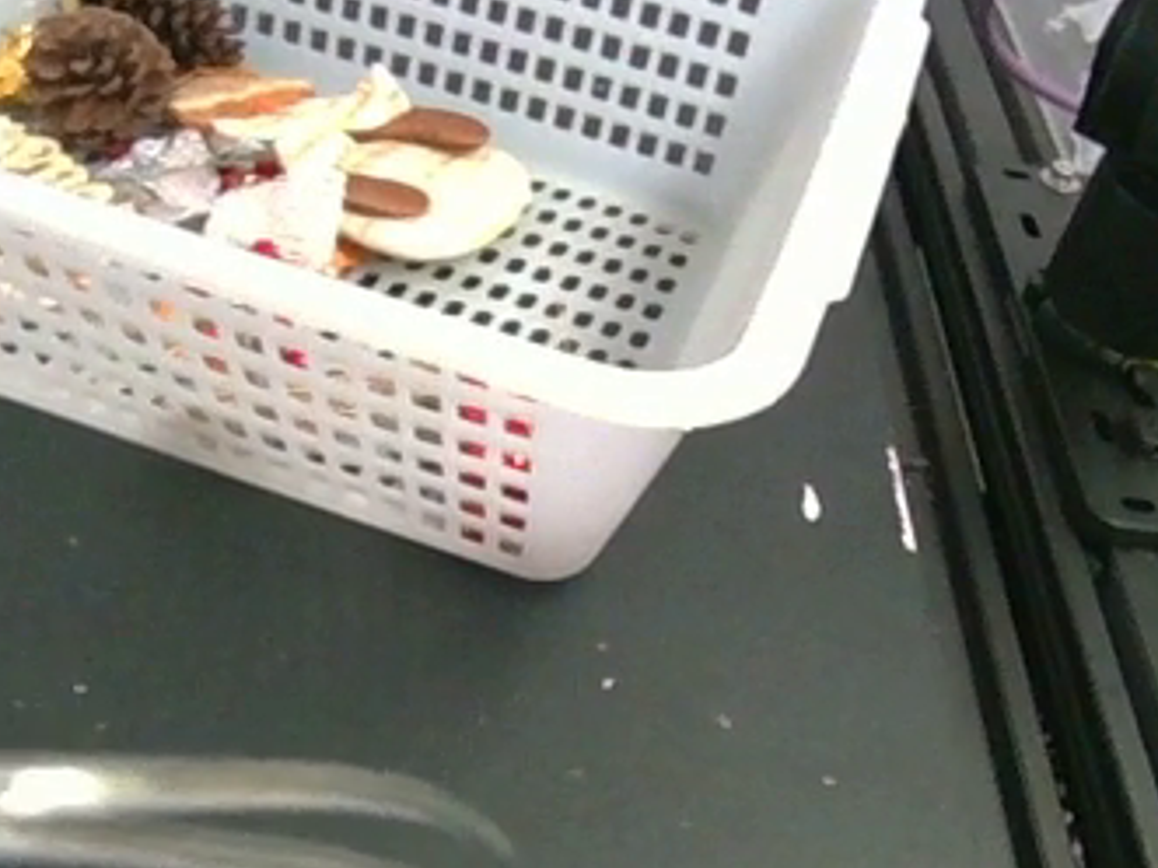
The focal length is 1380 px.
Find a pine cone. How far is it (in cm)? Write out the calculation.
Location: (99, 75)
Edges: (26, 78), (173, 78)
Span in pixels = 173 - 26 = 147 px
Physical span ≈ 4.4 cm
Distance from the camera = focal length * physical span / span in pixels = 1380 * 4.4 / 147 = 41.3 cm
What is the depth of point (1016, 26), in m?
0.640
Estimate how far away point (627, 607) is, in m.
0.367
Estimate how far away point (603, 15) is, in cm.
45.9
